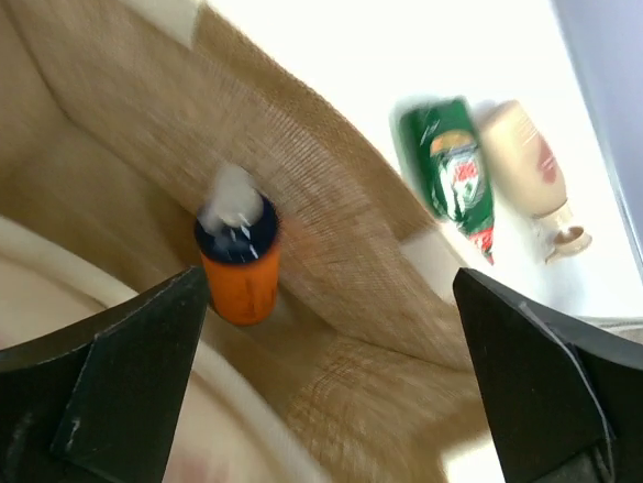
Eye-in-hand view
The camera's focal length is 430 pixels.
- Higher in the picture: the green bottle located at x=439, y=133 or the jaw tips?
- the green bottle located at x=439, y=133
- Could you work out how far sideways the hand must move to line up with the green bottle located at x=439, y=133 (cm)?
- right: 10.8 cm
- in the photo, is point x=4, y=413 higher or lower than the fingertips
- lower
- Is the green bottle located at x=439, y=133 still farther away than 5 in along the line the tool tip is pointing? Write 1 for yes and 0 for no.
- 1
